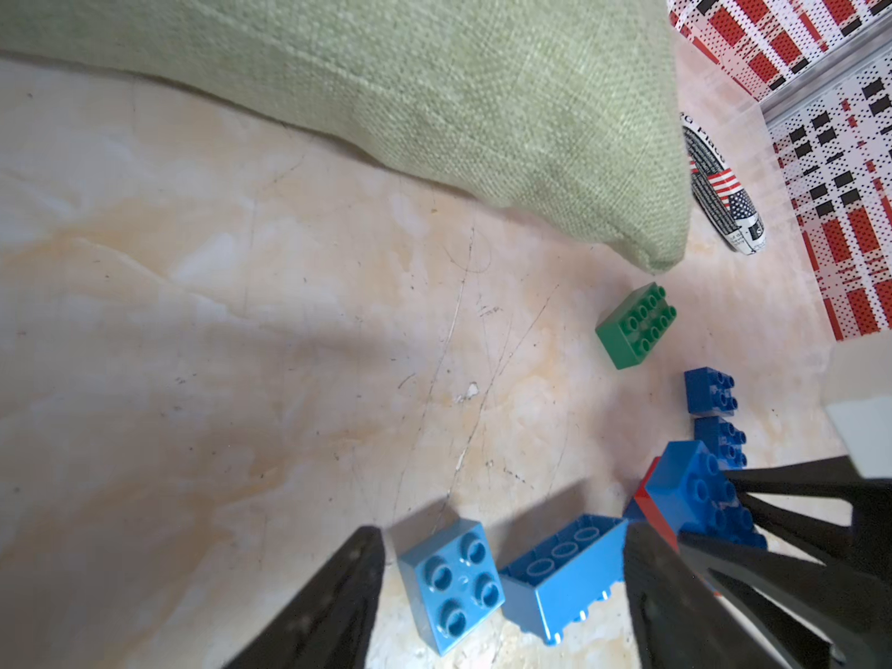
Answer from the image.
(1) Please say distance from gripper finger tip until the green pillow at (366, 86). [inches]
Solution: 4.9 in.
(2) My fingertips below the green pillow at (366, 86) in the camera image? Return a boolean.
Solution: True.
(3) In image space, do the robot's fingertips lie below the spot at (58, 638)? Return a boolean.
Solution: False.
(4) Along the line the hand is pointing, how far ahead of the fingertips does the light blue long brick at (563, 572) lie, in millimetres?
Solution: 37 mm.
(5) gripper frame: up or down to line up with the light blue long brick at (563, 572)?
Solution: Down.
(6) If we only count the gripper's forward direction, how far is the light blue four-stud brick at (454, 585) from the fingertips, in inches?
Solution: 0.9 in.
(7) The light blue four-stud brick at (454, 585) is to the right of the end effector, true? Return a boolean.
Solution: False
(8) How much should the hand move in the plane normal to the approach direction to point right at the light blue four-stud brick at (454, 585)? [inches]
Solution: Left: 0.7 in / down: 2.2 in.
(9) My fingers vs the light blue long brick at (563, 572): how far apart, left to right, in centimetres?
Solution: Right: 2.6 cm.
